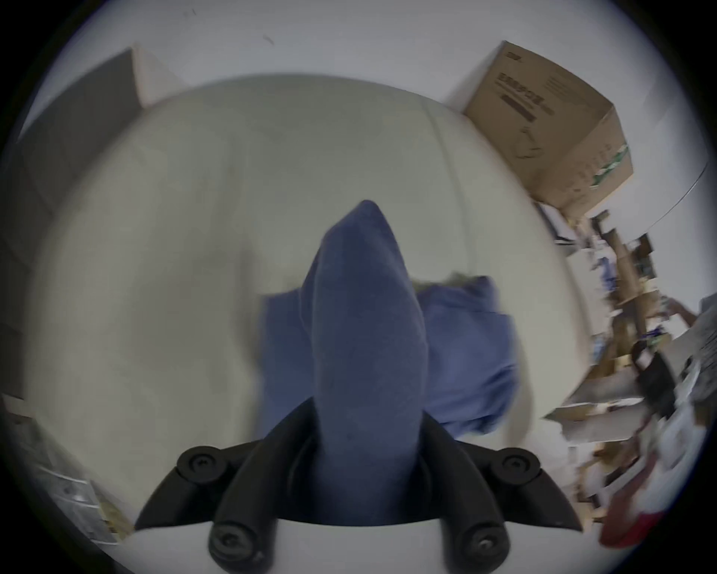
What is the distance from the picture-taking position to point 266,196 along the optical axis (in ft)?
0.96

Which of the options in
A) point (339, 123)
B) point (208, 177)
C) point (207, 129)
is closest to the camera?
point (339, 123)

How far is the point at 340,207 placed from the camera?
0.812ft

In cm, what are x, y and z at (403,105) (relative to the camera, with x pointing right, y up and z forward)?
(9.2, 37.3, 32.2)

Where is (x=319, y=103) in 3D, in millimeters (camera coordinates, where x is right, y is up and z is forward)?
(-82, 383, 327)

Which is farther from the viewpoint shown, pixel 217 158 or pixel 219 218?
pixel 217 158

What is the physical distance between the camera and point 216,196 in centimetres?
31.9

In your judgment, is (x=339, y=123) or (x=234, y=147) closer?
(x=339, y=123)

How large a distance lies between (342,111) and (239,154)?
0.24m

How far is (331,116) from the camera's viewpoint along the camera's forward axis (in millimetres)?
301

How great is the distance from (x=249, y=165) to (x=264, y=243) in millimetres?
207

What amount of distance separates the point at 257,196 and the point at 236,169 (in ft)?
0.42

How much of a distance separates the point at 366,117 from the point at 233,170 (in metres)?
0.28

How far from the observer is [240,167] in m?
0.34

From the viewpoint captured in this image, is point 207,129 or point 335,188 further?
point 207,129

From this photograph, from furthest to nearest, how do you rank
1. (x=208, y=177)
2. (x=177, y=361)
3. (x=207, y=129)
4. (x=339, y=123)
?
(x=207, y=129), (x=208, y=177), (x=339, y=123), (x=177, y=361)

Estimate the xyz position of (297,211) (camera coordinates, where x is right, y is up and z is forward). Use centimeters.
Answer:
(-8.3, 10.3, 26.6)

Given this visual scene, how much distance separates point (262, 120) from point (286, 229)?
38.6 cm

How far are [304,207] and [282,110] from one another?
349 millimetres

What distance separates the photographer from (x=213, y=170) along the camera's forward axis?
342mm

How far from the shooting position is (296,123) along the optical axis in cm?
32.8

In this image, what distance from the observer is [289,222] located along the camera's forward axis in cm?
26.6

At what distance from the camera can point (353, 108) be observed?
29.5cm
